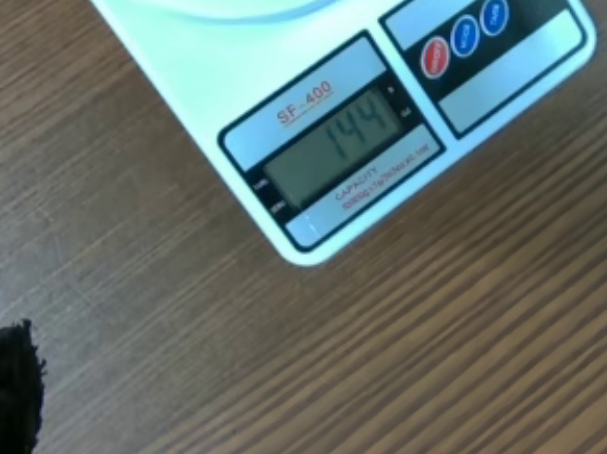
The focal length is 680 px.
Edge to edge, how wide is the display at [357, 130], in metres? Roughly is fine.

0.02 metres

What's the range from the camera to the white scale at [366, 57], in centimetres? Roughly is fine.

25 centimetres

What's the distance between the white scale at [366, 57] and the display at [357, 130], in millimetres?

27 millimetres

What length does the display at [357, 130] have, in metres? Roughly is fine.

0.05 metres

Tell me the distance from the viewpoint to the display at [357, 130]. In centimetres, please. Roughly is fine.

25 centimetres

